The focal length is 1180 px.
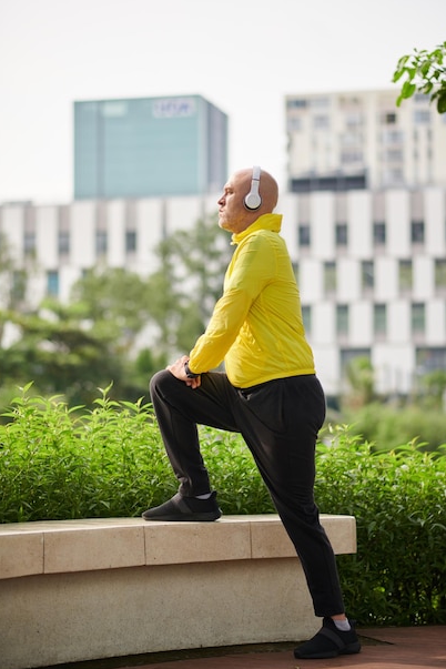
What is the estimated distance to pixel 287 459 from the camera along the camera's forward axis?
15.5 feet

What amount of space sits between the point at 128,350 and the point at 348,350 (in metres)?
17.4

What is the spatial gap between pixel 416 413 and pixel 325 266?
19366mm

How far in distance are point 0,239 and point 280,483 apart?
7282cm

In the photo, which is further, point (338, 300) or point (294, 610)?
point (338, 300)

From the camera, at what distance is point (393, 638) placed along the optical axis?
544cm

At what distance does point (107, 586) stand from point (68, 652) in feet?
0.98

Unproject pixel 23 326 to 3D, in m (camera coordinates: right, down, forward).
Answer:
(-10.53, -0.41, 62.31)

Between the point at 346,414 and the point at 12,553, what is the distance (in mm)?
60908

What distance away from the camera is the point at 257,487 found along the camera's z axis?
19.2 ft

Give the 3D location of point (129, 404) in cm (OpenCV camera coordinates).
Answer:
(-50, 37, 626)

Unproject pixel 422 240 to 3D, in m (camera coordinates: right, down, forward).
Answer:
(13.13, -6.22, 77.66)

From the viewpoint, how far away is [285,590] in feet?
17.0

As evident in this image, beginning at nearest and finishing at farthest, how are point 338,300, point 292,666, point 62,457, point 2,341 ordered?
point 292,666 → point 62,457 → point 2,341 → point 338,300

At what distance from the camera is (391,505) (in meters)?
6.06

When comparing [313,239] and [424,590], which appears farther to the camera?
[313,239]

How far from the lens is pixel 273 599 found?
5.16 meters

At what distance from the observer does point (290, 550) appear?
16.7 ft

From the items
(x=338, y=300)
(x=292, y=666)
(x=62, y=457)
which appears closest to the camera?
(x=292, y=666)

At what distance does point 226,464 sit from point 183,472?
96 cm

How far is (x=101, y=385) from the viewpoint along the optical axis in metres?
62.0

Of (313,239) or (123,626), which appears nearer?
(123,626)

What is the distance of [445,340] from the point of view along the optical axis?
76.5 meters
